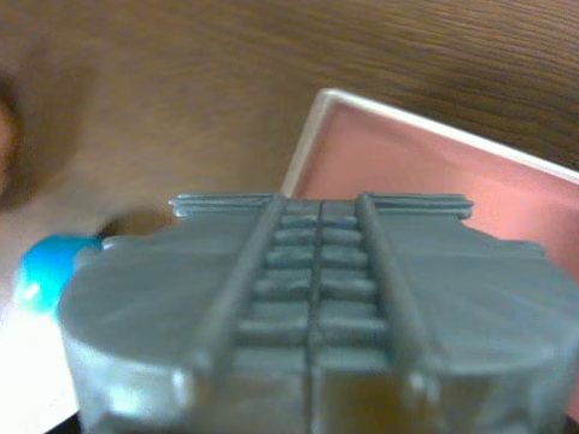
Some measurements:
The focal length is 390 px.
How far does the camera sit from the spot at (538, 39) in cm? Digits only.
21.5
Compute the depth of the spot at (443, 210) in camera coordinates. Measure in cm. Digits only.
10.0
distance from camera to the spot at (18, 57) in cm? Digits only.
30.8
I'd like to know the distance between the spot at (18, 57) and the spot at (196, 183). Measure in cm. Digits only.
18.0
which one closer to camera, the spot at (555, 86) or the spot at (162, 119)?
spot at (555, 86)
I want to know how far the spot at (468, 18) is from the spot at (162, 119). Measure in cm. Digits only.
20.8
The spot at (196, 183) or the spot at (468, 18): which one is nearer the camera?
spot at (468, 18)
